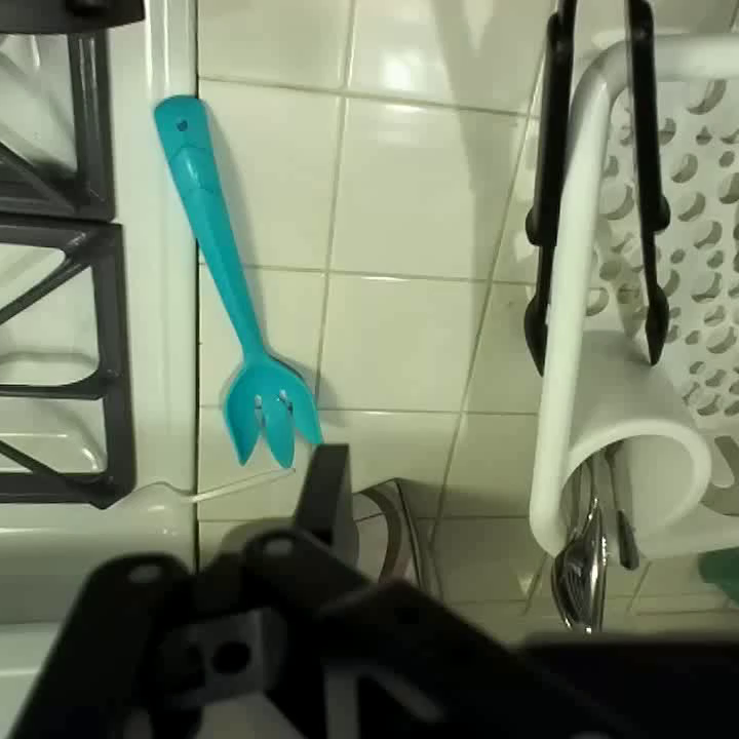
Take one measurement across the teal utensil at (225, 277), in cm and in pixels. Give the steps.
Actual span: about 26.3 cm
Edge pixels: (166, 100), (288, 466)
Span in pixels = sqrt((288 - 166)^2 + (466 - 100)^2) = 386 px
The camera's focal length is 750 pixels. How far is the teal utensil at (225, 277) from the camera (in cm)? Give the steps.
Distance = focal length * actual span / span in pixels = 750 * 26.3 / 386 = 51.1 cm
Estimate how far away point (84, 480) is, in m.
0.57
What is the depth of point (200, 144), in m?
0.42
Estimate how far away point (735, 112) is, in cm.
47.4
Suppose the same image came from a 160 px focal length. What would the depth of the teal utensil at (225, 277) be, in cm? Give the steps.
Distance = focal length * actual span / span in pixels = 160 * 26.3 / 386 = 10.9 cm
